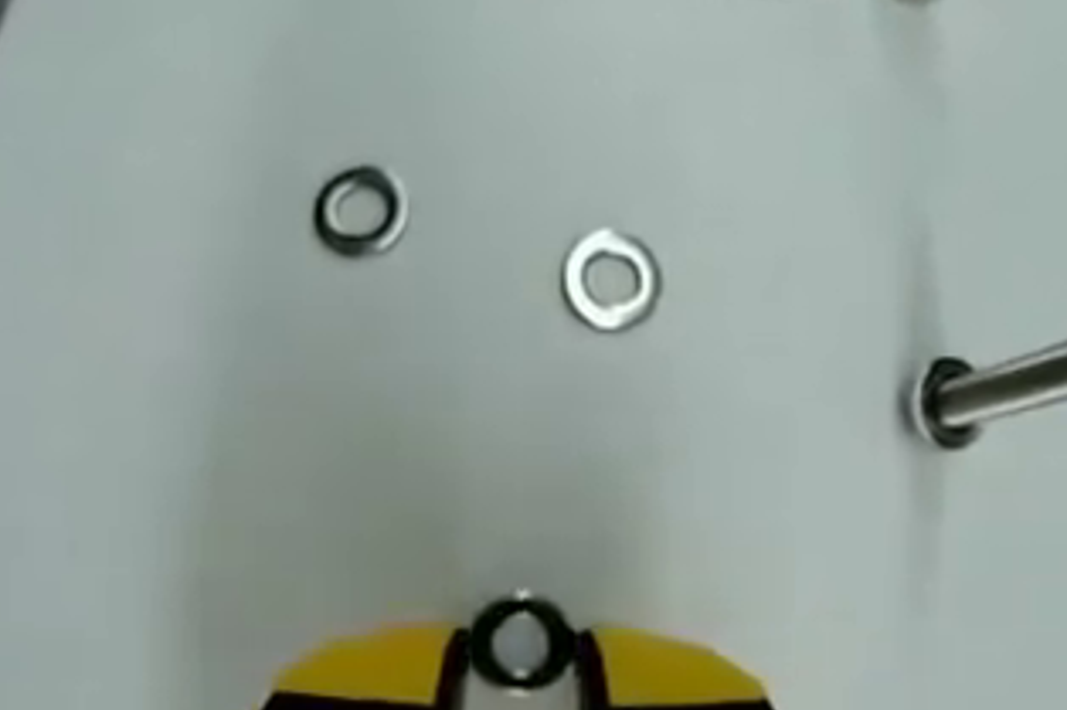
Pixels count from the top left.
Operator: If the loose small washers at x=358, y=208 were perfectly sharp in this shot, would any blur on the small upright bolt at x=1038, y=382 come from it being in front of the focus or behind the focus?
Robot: in front of the focus
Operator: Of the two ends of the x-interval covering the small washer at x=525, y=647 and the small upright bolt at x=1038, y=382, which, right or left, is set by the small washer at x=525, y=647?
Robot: left
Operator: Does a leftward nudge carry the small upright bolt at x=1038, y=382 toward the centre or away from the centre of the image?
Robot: toward the centre
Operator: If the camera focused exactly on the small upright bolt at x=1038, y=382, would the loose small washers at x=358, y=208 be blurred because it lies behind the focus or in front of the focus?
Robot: behind the focus
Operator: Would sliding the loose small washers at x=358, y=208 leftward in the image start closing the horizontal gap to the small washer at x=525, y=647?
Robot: no
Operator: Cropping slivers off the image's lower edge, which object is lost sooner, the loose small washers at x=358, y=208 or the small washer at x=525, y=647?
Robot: the small washer
